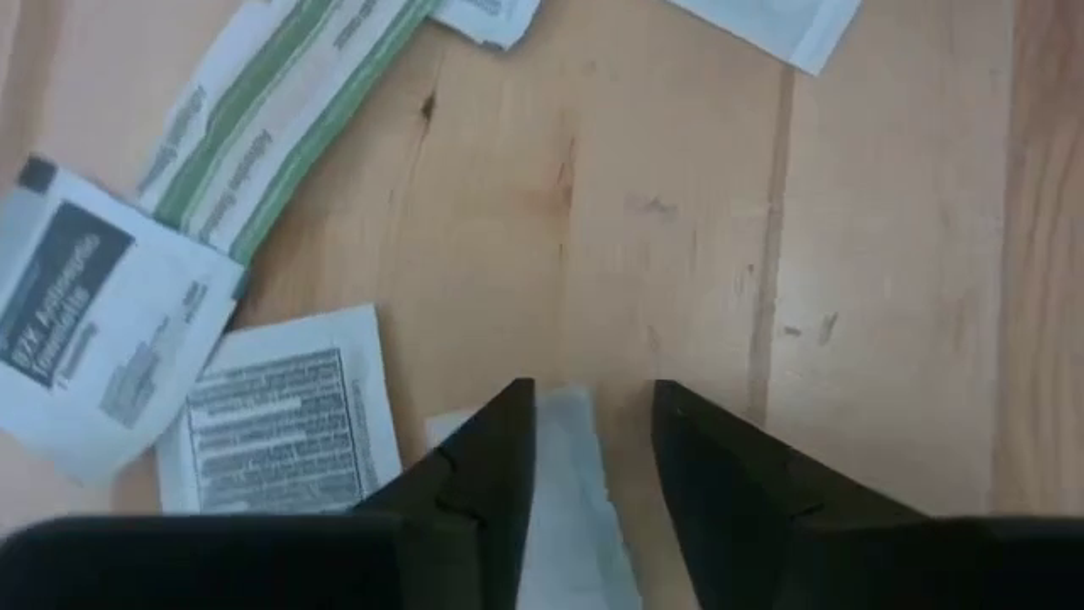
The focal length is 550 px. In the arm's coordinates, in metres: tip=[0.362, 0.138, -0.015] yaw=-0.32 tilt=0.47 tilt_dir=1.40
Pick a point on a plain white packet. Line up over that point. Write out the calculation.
Plain white packet: at (571, 492)
Spot straight below the gripper: (601, 396)
Error right in the image ≈ -0.006 m
Error up in the image ≈ -0.019 m
Image right, in the arm's axes = (cos(yaw), sin(yaw)) = (cos(-0.32), sin(-0.32)) = (0.949, -0.315)
Image up, in the arm's axes = (-sin(yaw), cos(yaw)) = (0.315, 0.949)
Move = error right × image right + error up × image up = -0.006 × (0.949, -0.315) + (-0.019) × (0.315, 0.949) = (-0.012, -0.016) m
Goal = tip + move = (0.362, 0.138) + (-0.012, -0.016) = (0.350, 0.122) m
Distance to move = √((-0.012)² + (-0.016)²) = 0.02000 m
Lined up to begin with (within 0.02 m)? 0.02000 ≥ 0.02, so no
